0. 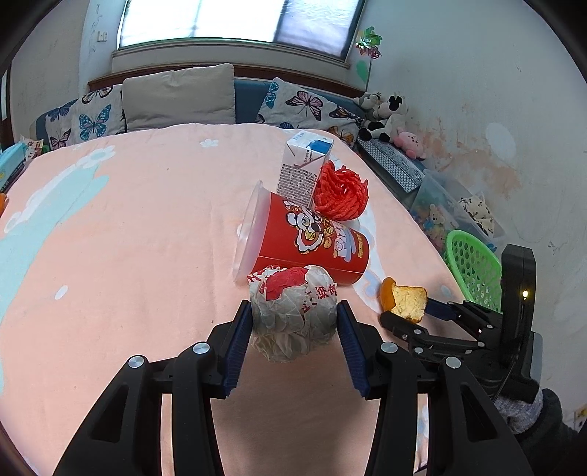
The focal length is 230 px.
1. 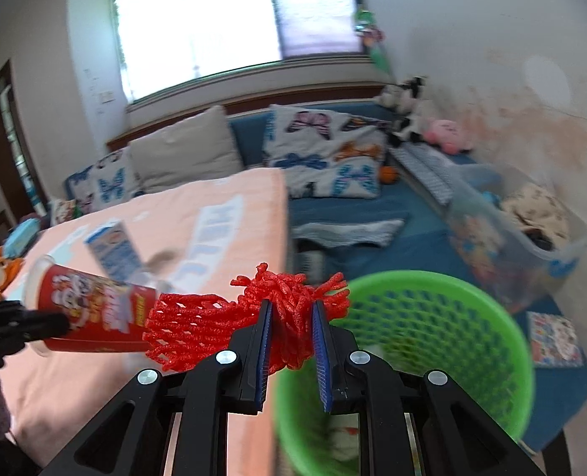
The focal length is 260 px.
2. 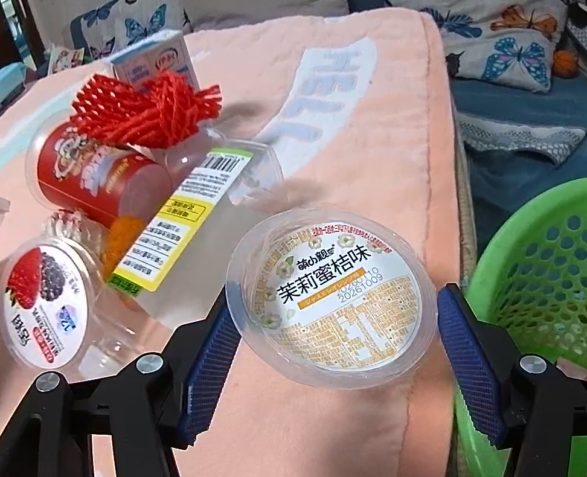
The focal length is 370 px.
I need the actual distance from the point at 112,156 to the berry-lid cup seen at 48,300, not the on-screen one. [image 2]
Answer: It comes to 4.2 inches.
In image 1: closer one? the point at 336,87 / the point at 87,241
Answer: Should be the point at 87,241.
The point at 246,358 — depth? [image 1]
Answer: Approximately 3.1 inches.
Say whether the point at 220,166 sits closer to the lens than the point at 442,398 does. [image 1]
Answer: no
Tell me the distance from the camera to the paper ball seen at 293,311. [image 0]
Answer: The camera is 4.2 inches from the paper ball seen at 293,311.
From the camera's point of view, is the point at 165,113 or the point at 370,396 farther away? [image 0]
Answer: Looks like the point at 165,113.
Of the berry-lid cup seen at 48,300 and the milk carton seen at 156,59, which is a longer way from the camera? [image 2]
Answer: I'd go with the milk carton.
